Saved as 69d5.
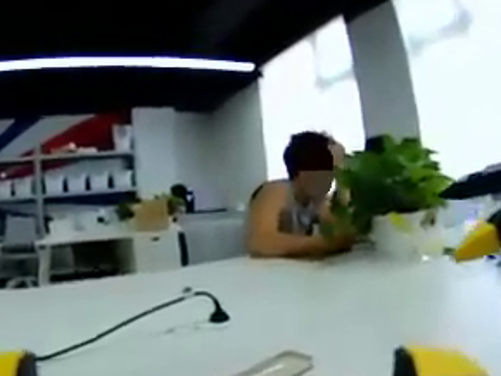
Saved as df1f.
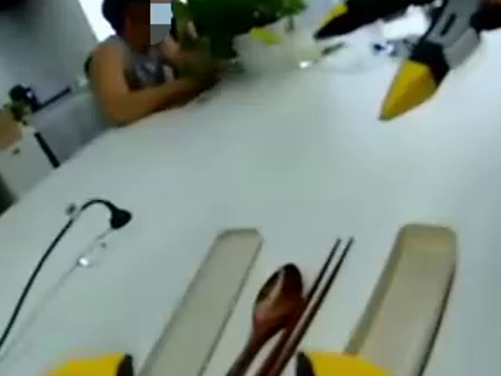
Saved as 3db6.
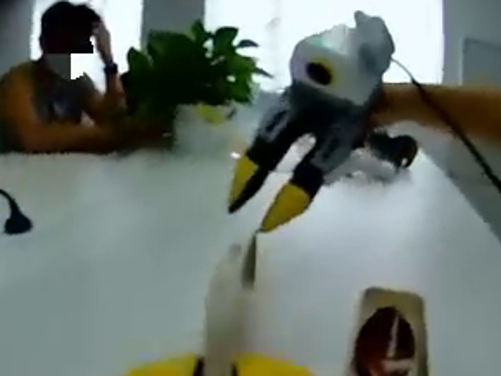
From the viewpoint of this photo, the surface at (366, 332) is 0.7 ft away.
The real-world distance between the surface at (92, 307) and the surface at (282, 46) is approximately 8.2 ft.
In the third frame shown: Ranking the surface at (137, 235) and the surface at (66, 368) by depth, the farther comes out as the surface at (137, 235).
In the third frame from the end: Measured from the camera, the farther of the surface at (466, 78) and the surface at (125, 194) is the surface at (125, 194).
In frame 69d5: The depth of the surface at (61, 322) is 2.1 ft.
